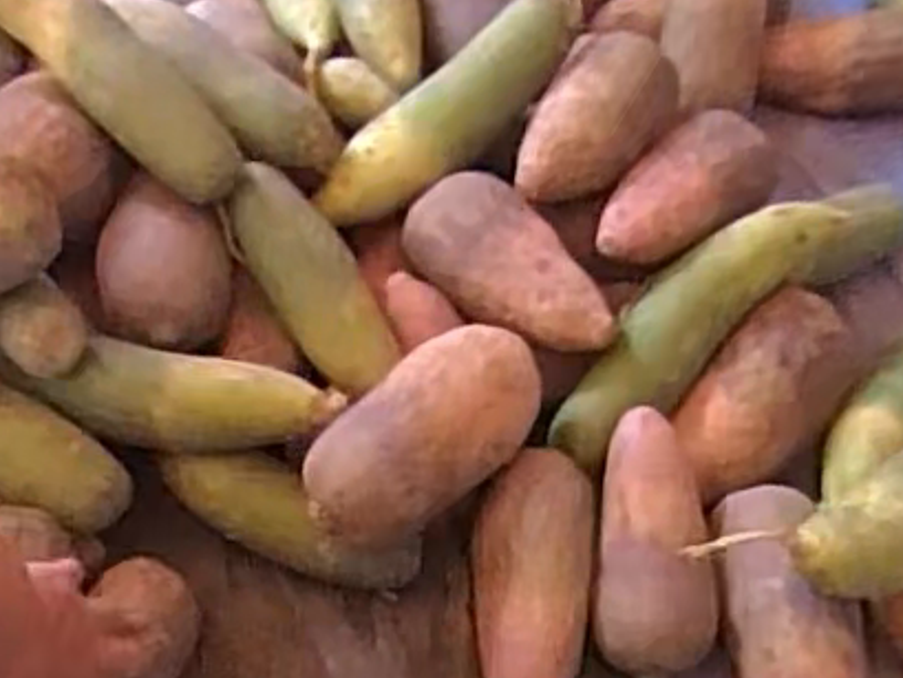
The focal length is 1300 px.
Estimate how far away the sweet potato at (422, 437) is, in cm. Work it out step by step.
Edges: (321, 524), (530, 348)
Actual size ≈ 15.5 cm
Size in pixels = √((530 - 321)² + (524 - 348)²) = 273 px
Depth = focal length × actual size / size in pixels = 1300 × 15.5 / 273 = 73.8 cm
